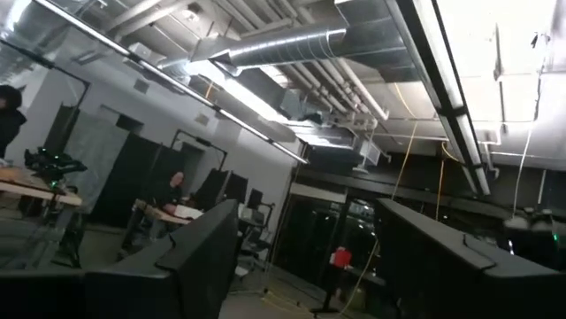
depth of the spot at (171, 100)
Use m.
Roughly 4.33m
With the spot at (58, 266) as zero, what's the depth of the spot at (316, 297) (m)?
Roughly 1.90m
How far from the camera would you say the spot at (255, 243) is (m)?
Roughly 5.40m
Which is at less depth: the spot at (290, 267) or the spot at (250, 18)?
The spot at (250, 18)
